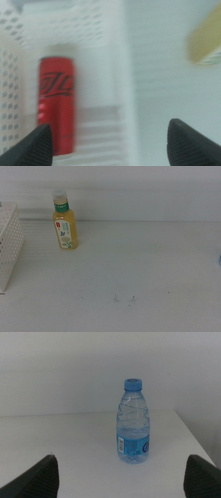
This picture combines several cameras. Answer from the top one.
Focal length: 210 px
Is the red can @ (55,108) rightward of where the gripper currently is?
A. No B. Yes
A
Tell me the distance from the viewpoint to the red can @ (55,108).
A. 26.6cm B. 49.2cm
A
